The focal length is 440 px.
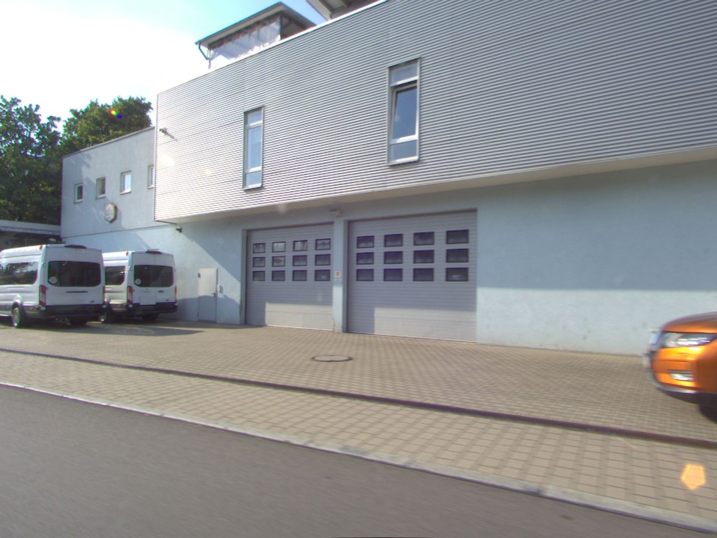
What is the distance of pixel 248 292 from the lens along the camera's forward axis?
1709 cm

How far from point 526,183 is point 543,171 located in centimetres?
90

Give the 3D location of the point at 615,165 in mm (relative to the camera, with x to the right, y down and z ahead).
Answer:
(5567, -2154, 9288)

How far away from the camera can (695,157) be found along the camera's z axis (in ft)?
28.2

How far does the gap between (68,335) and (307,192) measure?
774 cm

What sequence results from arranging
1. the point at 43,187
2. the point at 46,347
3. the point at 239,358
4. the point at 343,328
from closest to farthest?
the point at 239,358, the point at 46,347, the point at 343,328, the point at 43,187

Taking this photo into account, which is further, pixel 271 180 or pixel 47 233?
pixel 47 233

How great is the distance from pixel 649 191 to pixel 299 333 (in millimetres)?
9756

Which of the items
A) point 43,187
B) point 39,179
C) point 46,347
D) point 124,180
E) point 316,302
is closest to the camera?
point 46,347

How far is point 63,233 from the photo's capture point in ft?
85.0

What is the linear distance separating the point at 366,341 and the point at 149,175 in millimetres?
14851

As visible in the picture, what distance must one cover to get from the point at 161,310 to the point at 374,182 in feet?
34.5

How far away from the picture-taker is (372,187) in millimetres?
12314

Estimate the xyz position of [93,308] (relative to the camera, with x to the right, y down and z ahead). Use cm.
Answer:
(-911, 132, 1561)

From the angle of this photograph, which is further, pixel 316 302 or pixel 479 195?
pixel 316 302

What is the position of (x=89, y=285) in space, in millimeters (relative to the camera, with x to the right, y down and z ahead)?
(-9258, 548, 15646)

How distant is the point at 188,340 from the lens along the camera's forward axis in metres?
11.5

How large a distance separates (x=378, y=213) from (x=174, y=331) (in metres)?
7.23

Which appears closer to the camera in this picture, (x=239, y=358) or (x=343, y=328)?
(x=239, y=358)

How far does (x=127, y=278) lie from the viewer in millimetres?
16909

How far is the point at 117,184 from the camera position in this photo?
74.2 feet

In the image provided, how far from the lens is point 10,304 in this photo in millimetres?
16241

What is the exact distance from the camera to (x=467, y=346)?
421 inches
